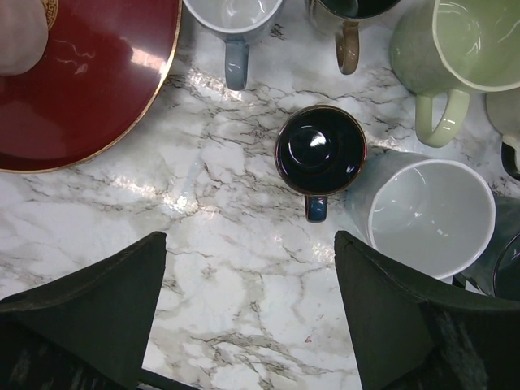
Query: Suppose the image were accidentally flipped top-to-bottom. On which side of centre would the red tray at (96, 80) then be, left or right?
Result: left
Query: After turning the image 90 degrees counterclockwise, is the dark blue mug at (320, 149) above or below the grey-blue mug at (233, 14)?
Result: above
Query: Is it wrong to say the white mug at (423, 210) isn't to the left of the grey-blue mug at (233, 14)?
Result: no
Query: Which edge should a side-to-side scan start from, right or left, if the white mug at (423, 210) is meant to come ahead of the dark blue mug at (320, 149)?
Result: right
